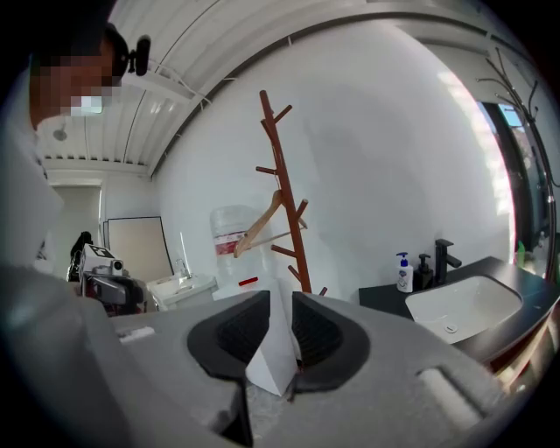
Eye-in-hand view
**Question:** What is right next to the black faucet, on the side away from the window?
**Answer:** A small dark pump bottle is next to the black faucet.

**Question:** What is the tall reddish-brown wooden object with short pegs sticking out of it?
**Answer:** A coat stand

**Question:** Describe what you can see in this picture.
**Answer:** A wide-angle view from a gripper with dark jaws shows a white-walled room with a wooden coat stand, a white sink in a dark counter, a large water bottle and a person at the left edge.

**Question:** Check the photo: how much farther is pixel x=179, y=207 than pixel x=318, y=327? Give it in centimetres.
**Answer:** 129.0 cm

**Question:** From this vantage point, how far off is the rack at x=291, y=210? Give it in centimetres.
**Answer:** 40.3 cm

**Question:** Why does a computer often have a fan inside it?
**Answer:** The fan moves air over the hot parts to keep them from overheating.

